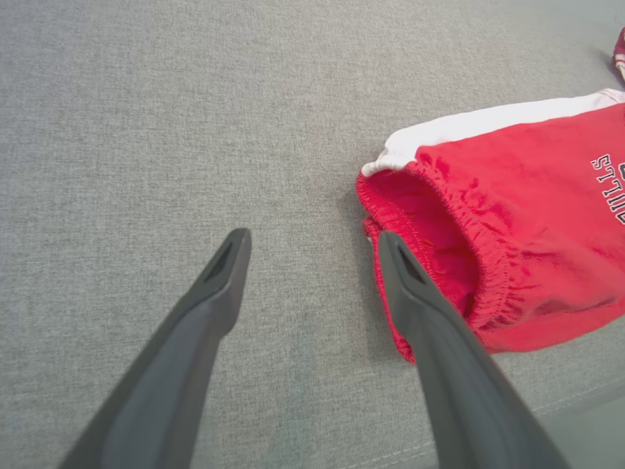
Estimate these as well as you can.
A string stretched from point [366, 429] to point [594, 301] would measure 14 centimeters.
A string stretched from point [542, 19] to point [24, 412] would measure 56 centimeters.
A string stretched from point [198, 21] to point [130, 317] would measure 19 centimeters.
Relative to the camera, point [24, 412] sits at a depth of 12 centimeters.
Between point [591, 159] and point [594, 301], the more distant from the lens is point [591, 159].
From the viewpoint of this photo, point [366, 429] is 16 centimeters away.
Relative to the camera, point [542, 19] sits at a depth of 36 centimeters.
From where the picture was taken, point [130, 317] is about 14 centimeters away.
